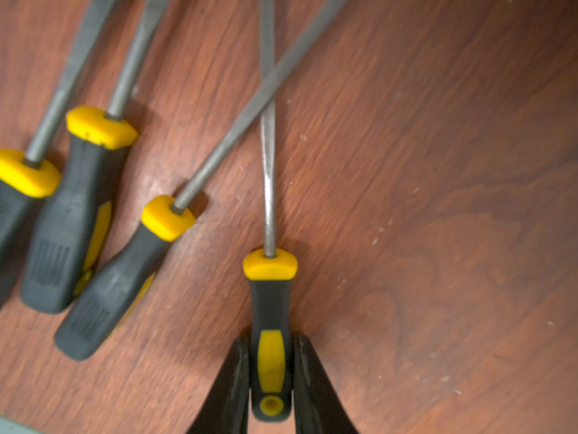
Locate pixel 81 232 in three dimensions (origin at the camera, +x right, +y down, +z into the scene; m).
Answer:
(-0.059, 0.004, 0.066)

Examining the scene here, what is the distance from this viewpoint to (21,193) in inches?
2.50

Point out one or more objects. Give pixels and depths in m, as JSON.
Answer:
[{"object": "file", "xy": [270, 297], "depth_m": 0.077}]

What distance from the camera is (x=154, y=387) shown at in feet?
0.318

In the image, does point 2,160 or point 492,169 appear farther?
point 492,169

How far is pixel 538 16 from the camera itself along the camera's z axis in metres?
0.070

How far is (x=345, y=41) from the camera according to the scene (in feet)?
0.224

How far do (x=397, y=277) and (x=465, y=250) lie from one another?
0.082ft

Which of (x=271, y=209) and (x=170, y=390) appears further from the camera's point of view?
(x=170, y=390)

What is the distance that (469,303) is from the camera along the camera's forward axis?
9.7 cm

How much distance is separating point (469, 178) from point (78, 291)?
130mm

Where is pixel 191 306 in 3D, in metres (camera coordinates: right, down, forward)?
(-0.036, 0.031, 0.087)

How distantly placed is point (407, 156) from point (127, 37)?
87mm

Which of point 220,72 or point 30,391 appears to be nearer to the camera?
point 220,72

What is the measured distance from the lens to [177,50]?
0.065m

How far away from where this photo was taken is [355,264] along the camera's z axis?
0.088 meters

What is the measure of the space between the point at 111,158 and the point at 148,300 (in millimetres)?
48

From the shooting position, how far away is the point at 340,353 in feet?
0.324
